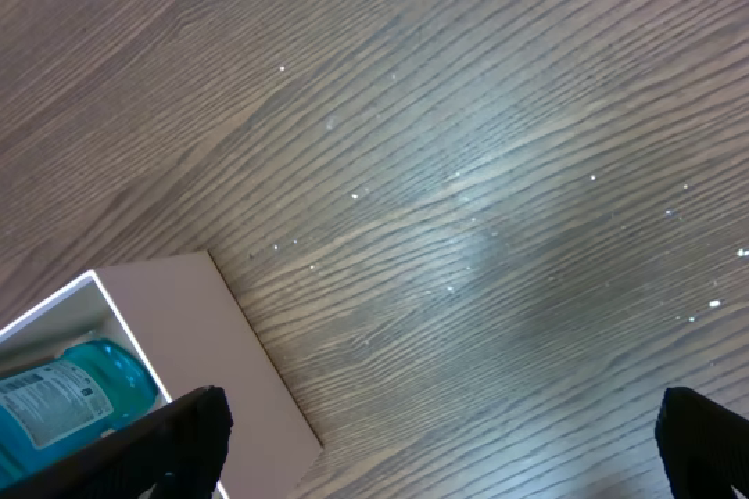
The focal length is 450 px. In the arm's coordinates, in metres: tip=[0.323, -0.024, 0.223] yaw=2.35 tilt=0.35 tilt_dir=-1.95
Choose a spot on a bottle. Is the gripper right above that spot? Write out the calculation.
Bottle: at (85, 394)
Going straight down, the gripper lands at: (485, 262)
Gap right in the image ≈ -0.291 m
Gap up in the image ≈ -0.101 m
Image right, in the arm's axes = (cos(yaw), sin(yaw)) = (cos(2.35), sin(2.35)) = (-0.703, 0.711)
Image up, in the arm's axes = (-sin(yaw), cos(yaw)) = (-0.711, -0.703)
Move = gap right × image right + gap up × image up = -0.291 × (-0.703, 0.711) + (-0.101) × (-0.711, -0.703) = (0.276, -0.136) m
Target = tip + move = (0.323, -0.024) + (0.276, -0.136) = (0.599, -0.160) m
Length of the move = √(0.276² + (-0.136)²) = 0.308 m
Lined up (within 0.02 m)? 0.308 ≥ 0.02, so no
